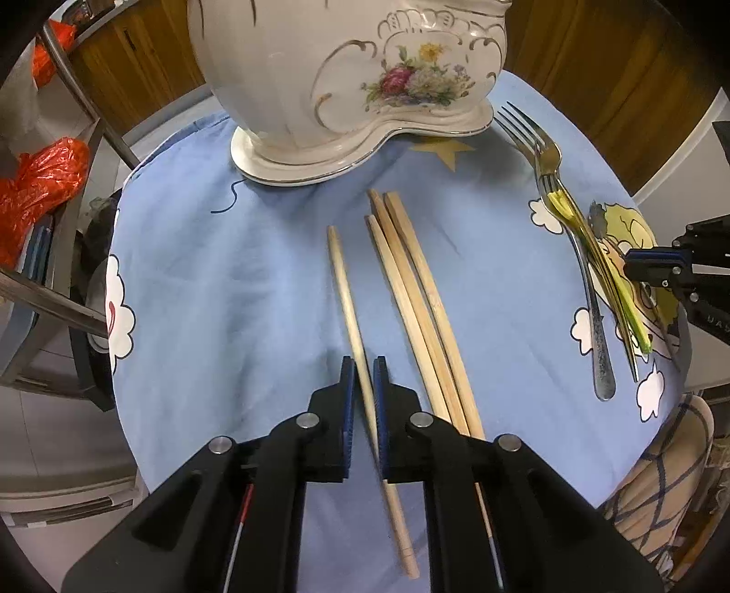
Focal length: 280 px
Looking through the camera, the chopstick at (351, 314) is about 5.2 in away.
In camera coordinates, the spot at (426, 140) has a depth of 6.6 in.
Seen from the camera, the spot at (529, 166) lies at a depth of 6.5 in.
Looking at the spot at (170, 116) and the spot at (121, 293), the camera sits closer to the spot at (121, 293).
The range from the camera to the spot at (447, 339) is 5.0 in.
Between the spot at (528, 219) and the spot at (185, 406), the lens is nearest to the spot at (185, 406).
